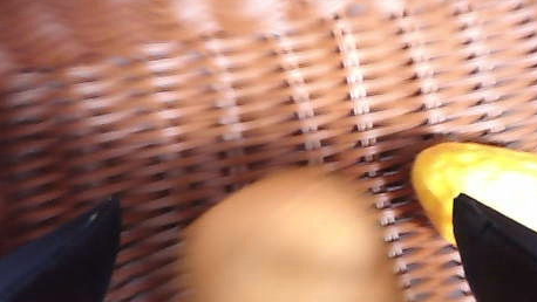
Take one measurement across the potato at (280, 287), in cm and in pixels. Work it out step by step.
Actual size ~ 5.9 cm
Edges: (185, 300), (394, 272)
Apparent size = sqrt((394 - 185)**2 + (300 - 272)**2) = 211 px
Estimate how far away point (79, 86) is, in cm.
18.5
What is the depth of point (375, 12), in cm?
19.7
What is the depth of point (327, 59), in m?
0.193
